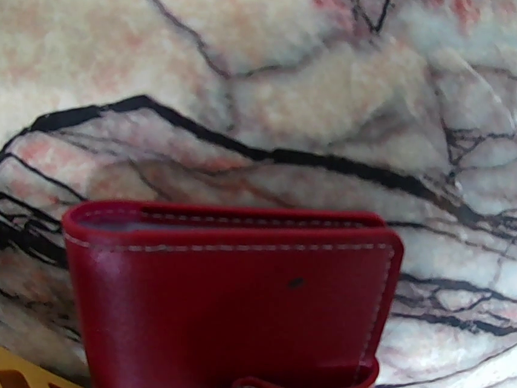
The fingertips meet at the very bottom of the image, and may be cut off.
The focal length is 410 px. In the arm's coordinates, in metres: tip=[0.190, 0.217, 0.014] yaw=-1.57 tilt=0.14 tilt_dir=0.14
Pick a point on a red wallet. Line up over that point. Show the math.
Red wallet: at (194, 299)
Spot straight below the gripper: (245, 376)
Error right in the image ≈ -0.011 m
Error up in the image ≈ 0.024 m
Image right, in the arm's axes = (cos(yaw), sin(yaw)) = (cos(-1.57), sin(-1.57)) = (0.001, -1.000)
Image up, in the arm's axes = (-sin(yaw), cos(yaw)) = (1.000, 0.001)
Move = error right * image right + error up * image up = -0.011 * (0.001, -1.000) + 0.024 * (1.000, 0.001) = (0.024, 0.011) m
New position = tip + move = (0.190, 0.217) + (0.024, 0.011) = (0.214, 0.228) m
Length of the move = sqrt(0.024^2 + 0.011^2) = 0.026 m
Already lined up (within 0.02 m)? 0.026 >= 0.02, so no
